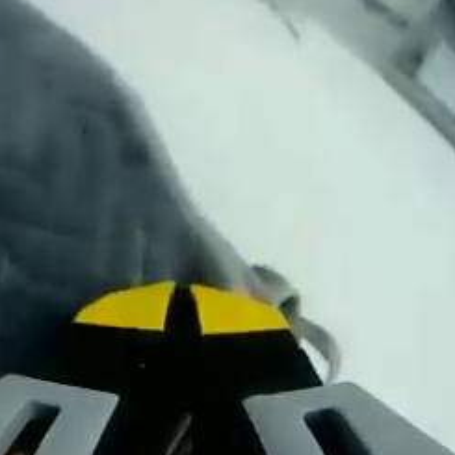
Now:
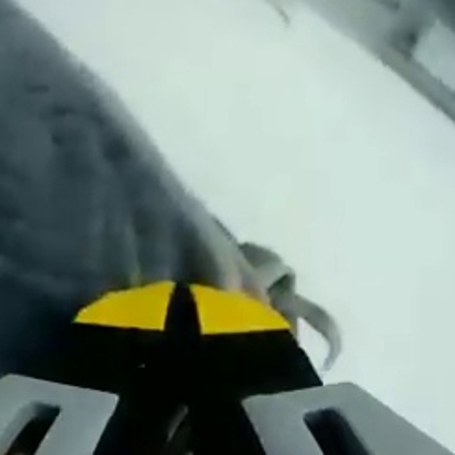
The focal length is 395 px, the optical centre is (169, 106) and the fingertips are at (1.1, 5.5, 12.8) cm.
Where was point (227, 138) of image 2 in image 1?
[237, 153]
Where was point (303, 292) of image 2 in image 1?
[308, 314]
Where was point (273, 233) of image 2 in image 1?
[280, 250]
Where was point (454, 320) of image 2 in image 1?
[446, 344]
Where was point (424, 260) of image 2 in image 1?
[420, 285]
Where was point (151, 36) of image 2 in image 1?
[166, 47]
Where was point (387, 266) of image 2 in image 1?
[386, 289]
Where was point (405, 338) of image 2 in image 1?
[401, 360]
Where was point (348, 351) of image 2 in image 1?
[347, 370]
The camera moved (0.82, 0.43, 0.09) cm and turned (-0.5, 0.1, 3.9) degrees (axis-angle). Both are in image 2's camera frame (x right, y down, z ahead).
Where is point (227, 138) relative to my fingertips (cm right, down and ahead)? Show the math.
In image 1: (237, 153)
Lens distortion: too large to triangulate
Estimated depth: about 24.4 cm
Right of the camera = (x - centre x) * depth / focal length = (227 - 169) * 24.4 / 395 = 3.6 cm
Down from the camera = (y - centre y) * depth / focal length = (138 - 106) * 24.4 / 395 = 2.0 cm
Offset = (right, down, depth) - fingertips = (3.6, 2.0, 24.4) - (1.1, 5.5, 12.8) = (2.5, -3.5, 11.6) cm
Between the fingers? no
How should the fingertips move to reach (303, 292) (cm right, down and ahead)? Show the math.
In image 1: (308, 314)
Lens distortion: too large to triangulate
Estimated depth: about 16.3 cm
Right of the camera: about 6.3 cm
Down from the camera: about 8.7 cm
Offset = (right, down, depth) - fingertips = (6.3, 8.7, 16.3) - (1.1, 5.5, 12.8) = (5.2, 3.2, 3.5) cm
Between the fingers? no
